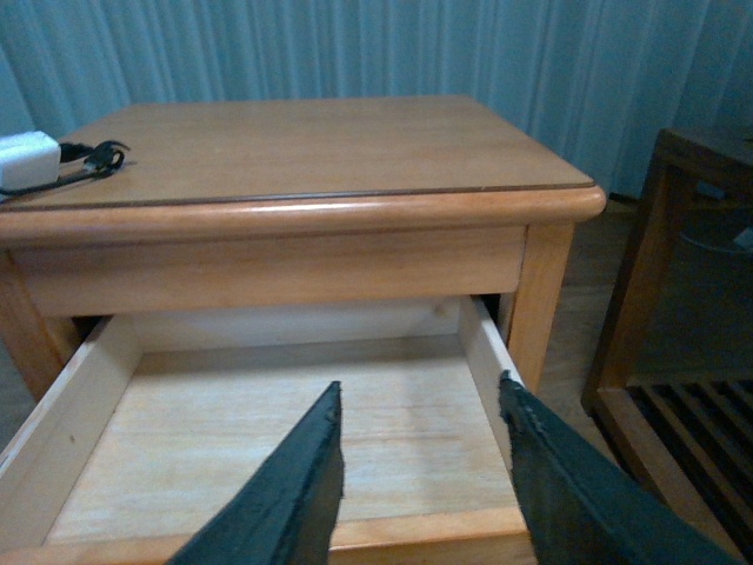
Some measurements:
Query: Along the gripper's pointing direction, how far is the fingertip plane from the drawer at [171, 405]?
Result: about 9.4 inches
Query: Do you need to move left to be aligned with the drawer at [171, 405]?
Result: yes
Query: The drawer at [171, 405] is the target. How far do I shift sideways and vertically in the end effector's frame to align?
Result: left by 7.8 inches / down by 9.3 inches
